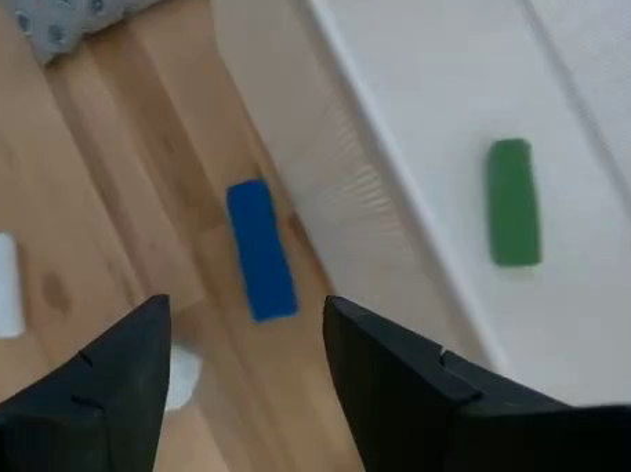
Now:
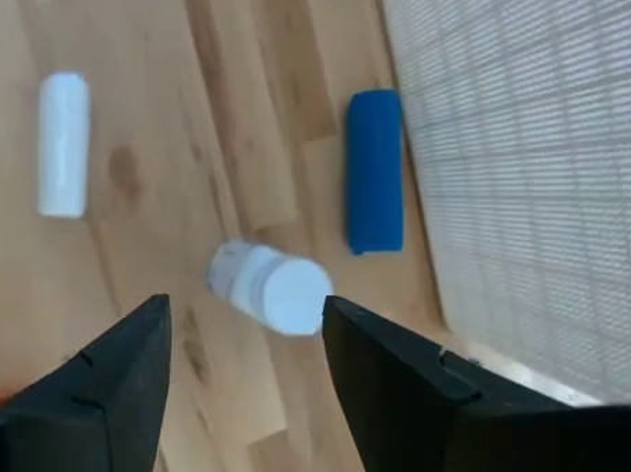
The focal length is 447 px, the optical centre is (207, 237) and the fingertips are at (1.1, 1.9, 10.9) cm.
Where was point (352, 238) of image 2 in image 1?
[255, 307]
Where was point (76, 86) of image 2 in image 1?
[4, 240]
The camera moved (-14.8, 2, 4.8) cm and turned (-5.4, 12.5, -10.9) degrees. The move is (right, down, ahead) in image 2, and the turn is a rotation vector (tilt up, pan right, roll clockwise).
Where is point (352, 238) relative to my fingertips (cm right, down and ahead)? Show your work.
In image 1: (255, 307)
Lens distortion: small
With the camera's turn undone = (255, 307) rotated by (5.4, -12.5, 10.9) degrees = (148, 263)
Shift in x = 148 - 352 = -204 px
Pixels from centre = 148 - 207 = -59 px
Depth = (focal length * move right - pixels from centre * move ahead) / shift = (447 * (-14.8) - (-59) * 4.8) / (-204) = (-6615.6 - (-283.2)) / (-204) = -6332.4 / (-204) = 31.0 cm
Right of the camera = (x - centre x) * depth / focal length = (352 - 207) * 31.0 / 447 = 10.1 cm
Down from the camera = (y - centre y) * depth / focal length = (238 - 237) * 31.0 / 447 = 0.1 cm
From the fingertips = (right, down, depth) - fingertips = (10.1, 0.1, 31.0) - (1.1, 1.9, 10.9) = (9.0, -1.8, 20.1) cm
Would closing now pinch that exact spot? no
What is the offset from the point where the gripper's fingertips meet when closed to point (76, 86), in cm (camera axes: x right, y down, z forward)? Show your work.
In image 1: (4, 240)
Lens distortion: small
With the camera's turn undone = (4, 240) rotated by (5.4, -12.5, 10.9) degrees = (-123, 141)
Shift in x = -123 - 76 = -199 px
Pixels from centre = -123 - 207 = -330 px
Depth = (focal length * move right - pixels from centre * move ahead) / shift = (447 * (-14.8) - (-330) * 4.8) / (-199) = (-6615.6 - (-1584)) / (-199) = -5031.6 / (-199) = 25.3 cm
Right of the camera = (x - centre x) * depth / focal length = (76 - 207) * 25.3 / 447 = -7.4 cm
Down from the camera = (y - centre y) * depth / focal length = (86 - 237) * 25.3 / 447 = -8.5 cm
From the fingertips = (right, down, depth) - fingertips = (-7.4, -8.5, 25.3) - (1.1, 1.9, 10.9) = (-8.5, -10.4, 14.4) cm
Would closing now pinch that exact spot? no
